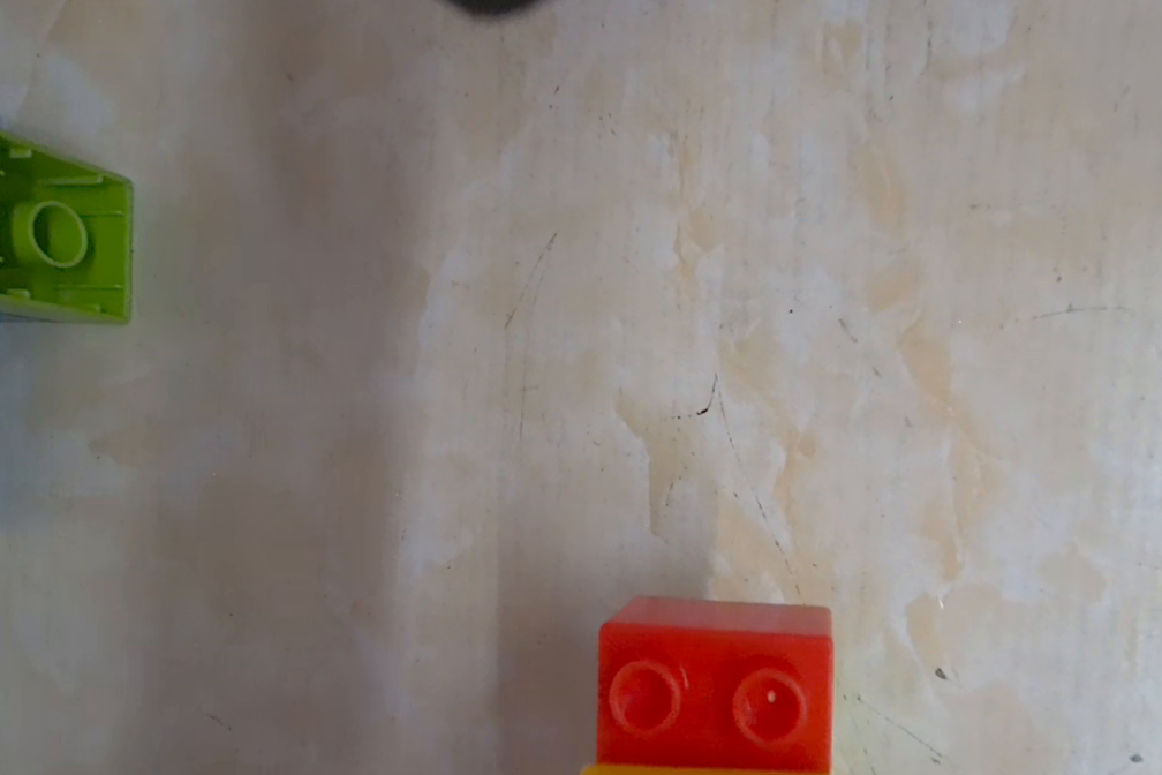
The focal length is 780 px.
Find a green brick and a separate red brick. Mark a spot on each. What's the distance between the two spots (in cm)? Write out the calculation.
Green brick: pixel (20, 213), depth ~ 15.4 cm
Separate red brick: pixel (718, 679), depth ~ 9.8 cm
Offset across the image ~ 15.4 cm
Depth offset = 15.4 - 9.8 = 5.6 cm
Distance = sqrt(offset across the image**2 + depth offset**2) = sqrt(15.4**2 + 5.6**2) = 16.4 cm
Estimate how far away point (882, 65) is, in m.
0.150
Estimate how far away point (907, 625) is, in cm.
15.2
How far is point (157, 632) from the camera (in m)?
0.180
